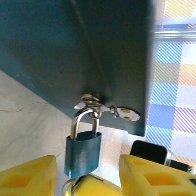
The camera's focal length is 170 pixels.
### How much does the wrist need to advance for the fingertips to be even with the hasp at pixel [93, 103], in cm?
2.0 cm

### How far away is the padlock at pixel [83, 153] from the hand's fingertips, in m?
0.008 m

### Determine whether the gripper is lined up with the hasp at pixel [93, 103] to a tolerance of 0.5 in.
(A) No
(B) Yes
(A)

